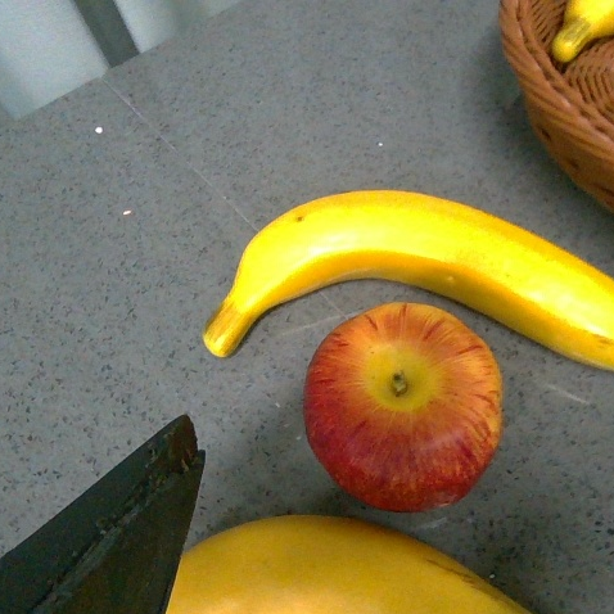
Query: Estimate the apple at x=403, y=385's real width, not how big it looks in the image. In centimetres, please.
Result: I'd say 6.1 centimetres.
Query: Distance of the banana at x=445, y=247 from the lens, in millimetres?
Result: It's roughly 215 millimetres from the lens.
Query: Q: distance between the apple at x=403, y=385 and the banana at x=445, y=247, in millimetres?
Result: I get 78 millimetres.
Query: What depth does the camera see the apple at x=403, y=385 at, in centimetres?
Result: Close to 15.9 centimetres.
